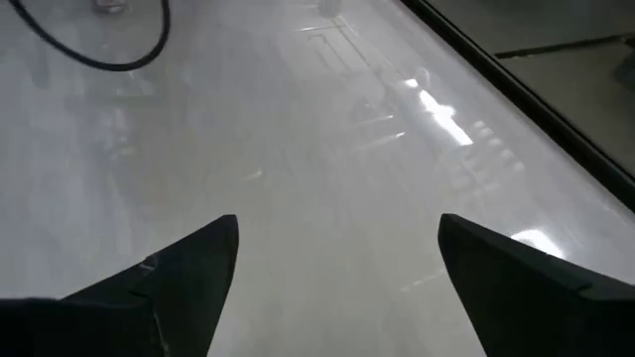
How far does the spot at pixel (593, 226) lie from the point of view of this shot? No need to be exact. 12 inches
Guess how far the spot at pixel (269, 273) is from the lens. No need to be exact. 9 inches
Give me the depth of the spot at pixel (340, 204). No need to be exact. 11 inches
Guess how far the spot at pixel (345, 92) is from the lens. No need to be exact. 14 inches
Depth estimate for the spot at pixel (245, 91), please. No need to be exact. 13 inches
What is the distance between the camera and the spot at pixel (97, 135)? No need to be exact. 11 inches
